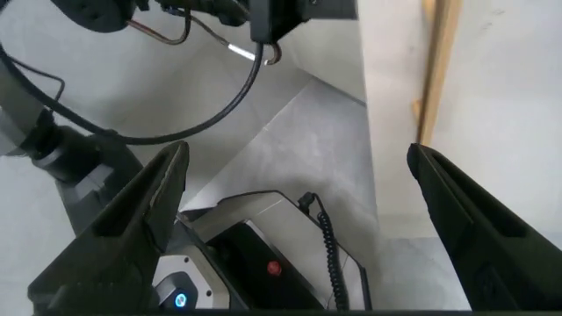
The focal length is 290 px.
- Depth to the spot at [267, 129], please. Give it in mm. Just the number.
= 1032
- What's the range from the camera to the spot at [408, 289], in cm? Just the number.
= 67.5
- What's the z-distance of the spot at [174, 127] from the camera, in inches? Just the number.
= 31.1
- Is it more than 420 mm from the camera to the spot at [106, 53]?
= Yes
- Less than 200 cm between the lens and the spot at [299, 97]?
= Yes
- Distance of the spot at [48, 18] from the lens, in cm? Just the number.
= 49.7
